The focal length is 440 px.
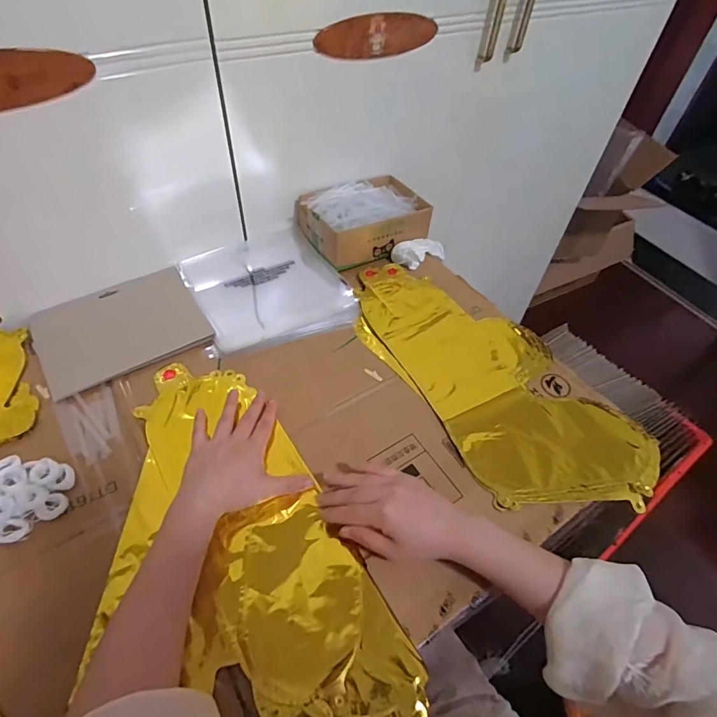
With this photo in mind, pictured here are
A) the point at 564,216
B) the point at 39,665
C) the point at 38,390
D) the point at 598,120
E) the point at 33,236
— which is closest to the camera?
the point at 39,665

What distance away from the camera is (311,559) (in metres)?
0.418

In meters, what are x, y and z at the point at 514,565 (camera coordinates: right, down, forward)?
(0.138, 0.182, 0.385)

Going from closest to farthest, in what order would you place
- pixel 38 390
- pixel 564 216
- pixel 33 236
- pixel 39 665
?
pixel 39 665, pixel 38 390, pixel 33 236, pixel 564 216

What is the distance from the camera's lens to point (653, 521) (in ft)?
4.267

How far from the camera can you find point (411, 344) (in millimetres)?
601

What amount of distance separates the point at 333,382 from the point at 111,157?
43.7cm

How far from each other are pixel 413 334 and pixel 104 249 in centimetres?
48.3

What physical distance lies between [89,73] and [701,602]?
173.5 cm

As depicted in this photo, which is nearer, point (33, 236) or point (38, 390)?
point (38, 390)

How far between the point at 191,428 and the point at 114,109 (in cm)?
42.7

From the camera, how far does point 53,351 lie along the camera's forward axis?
557 mm

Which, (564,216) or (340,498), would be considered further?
(564,216)

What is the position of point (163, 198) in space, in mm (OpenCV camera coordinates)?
(-300, -245, 673)

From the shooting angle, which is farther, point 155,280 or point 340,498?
point 155,280

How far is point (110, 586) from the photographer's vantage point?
39.2cm

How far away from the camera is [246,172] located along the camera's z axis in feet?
2.102

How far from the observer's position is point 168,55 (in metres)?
0.558

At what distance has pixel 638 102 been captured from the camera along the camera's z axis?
2.047m

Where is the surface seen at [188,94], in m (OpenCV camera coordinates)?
(-0.231, -0.358, 0.593)

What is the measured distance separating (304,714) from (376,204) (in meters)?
0.641

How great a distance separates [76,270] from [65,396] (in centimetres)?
22.8

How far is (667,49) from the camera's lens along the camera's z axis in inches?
74.42
